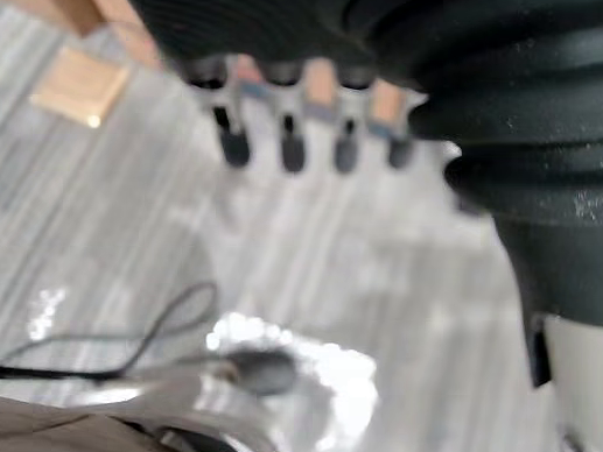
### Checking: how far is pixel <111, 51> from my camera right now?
It's about 0.759 metres away.

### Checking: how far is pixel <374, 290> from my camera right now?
It's about 0.592 metres away.

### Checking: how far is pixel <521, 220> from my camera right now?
It's about 0.067 metres away.

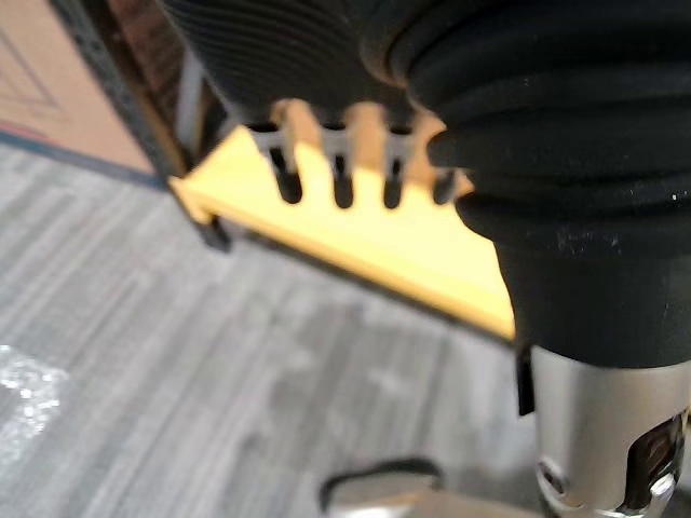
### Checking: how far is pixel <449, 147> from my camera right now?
It's about 0.070 metres away.

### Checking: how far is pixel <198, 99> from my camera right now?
It's about 0.450 metres away.

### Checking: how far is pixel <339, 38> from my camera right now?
It's about 0.075 metres away.

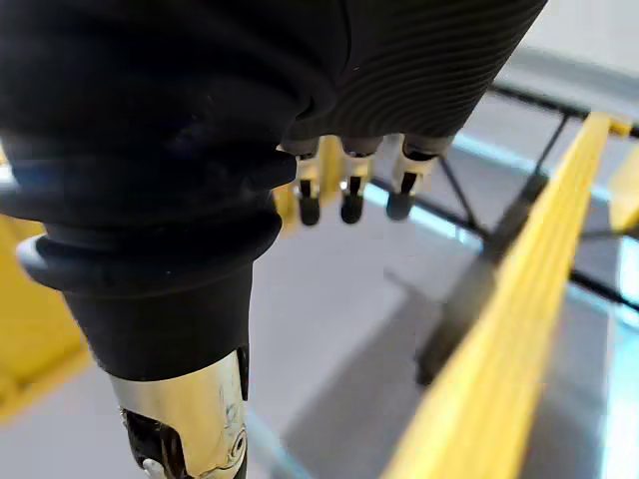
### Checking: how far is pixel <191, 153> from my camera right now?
It's about 0.056 metres away.

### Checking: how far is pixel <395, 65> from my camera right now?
It's about 0.071 metres away.

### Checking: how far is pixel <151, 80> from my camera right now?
It's about 0.046 metres away.

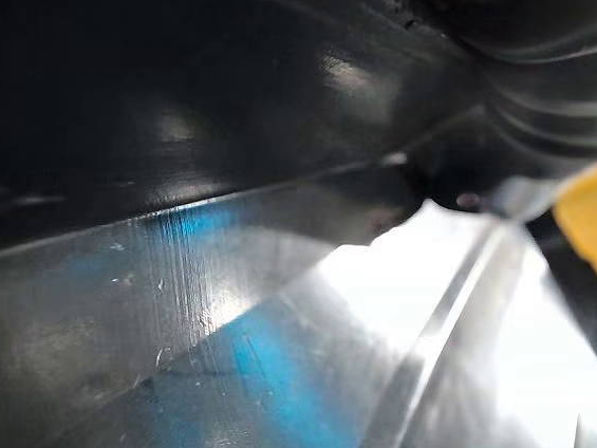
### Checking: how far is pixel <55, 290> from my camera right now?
It's about 0.059 metres away.

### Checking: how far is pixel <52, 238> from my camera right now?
It's about 0.062 metres away.

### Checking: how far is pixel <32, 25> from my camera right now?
It's about 0.035 metres away.

